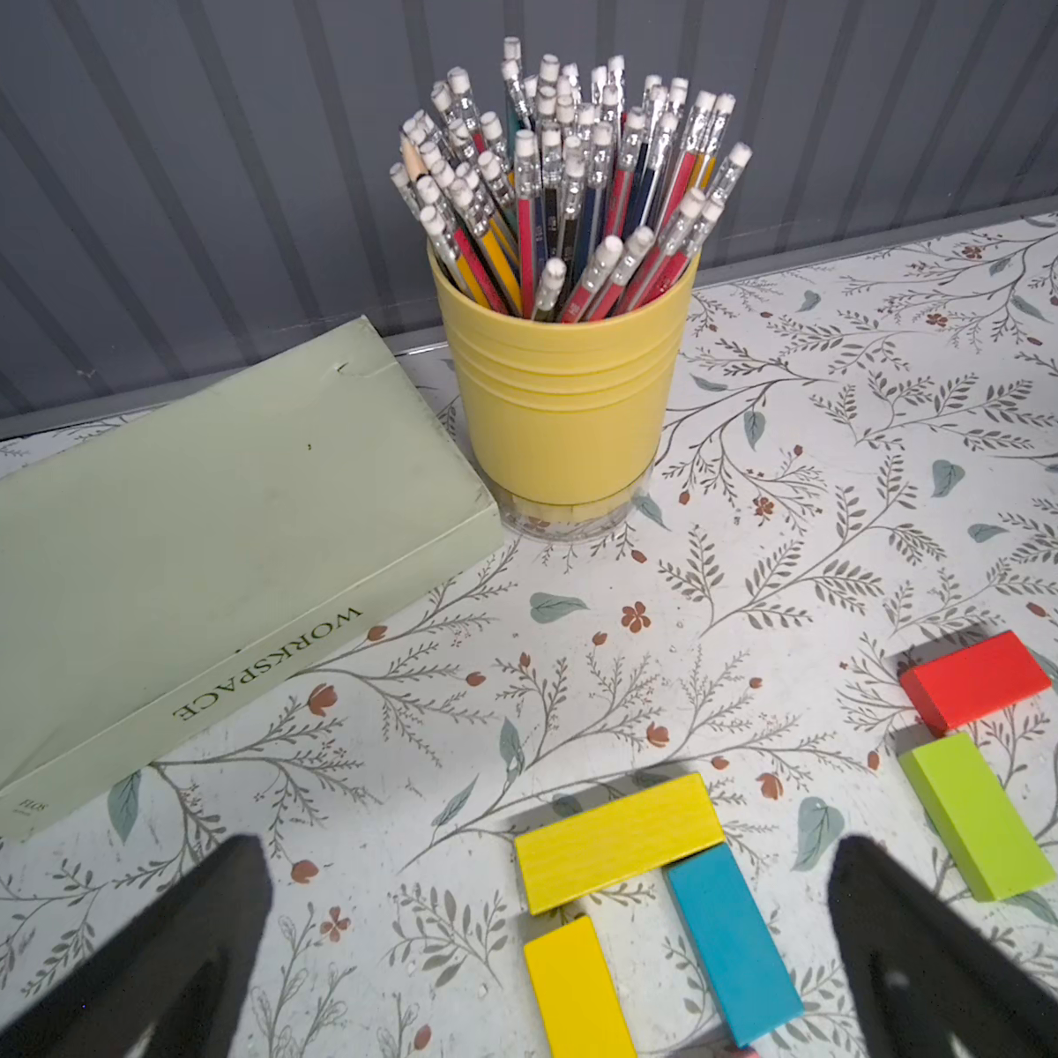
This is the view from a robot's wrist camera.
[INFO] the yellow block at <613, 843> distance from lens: 0.260 m.
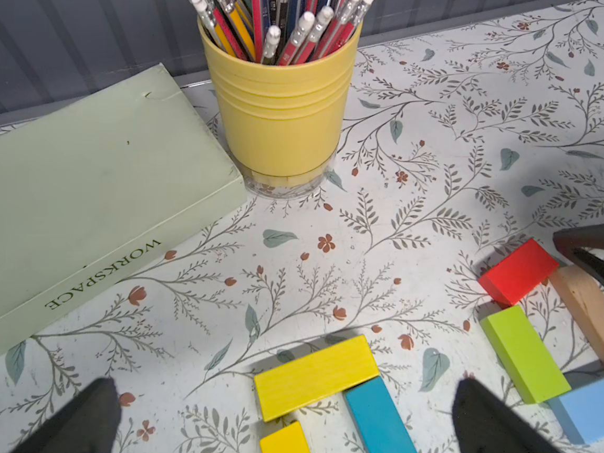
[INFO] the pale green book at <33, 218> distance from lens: 0.299 m.
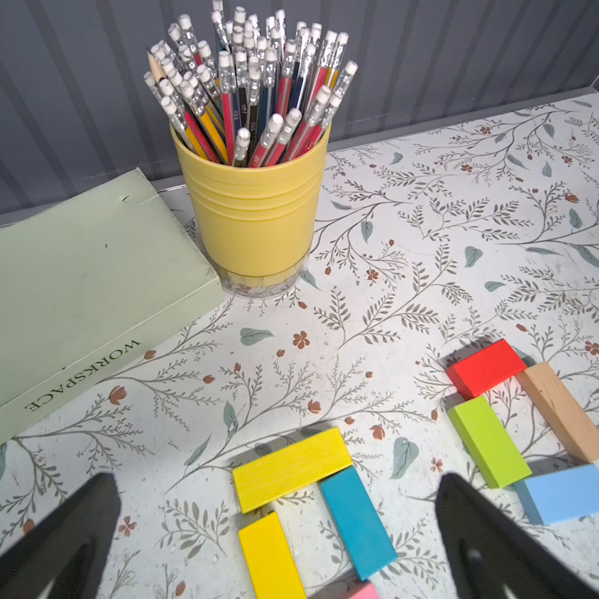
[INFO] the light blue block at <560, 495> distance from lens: 0.246 m.
